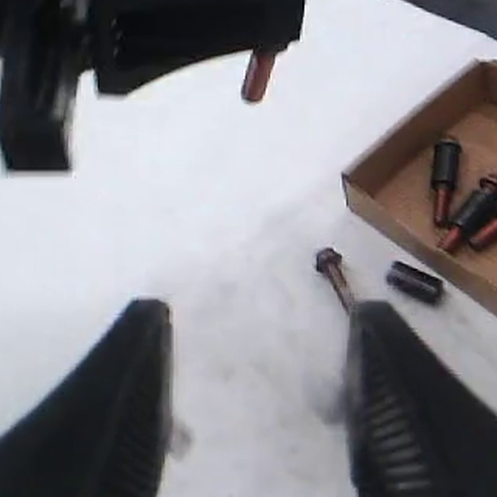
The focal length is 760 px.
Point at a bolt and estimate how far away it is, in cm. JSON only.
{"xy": [330, 260], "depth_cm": 51.2}
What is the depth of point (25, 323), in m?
0.539
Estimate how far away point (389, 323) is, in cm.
10.7
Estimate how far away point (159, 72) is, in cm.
25.5
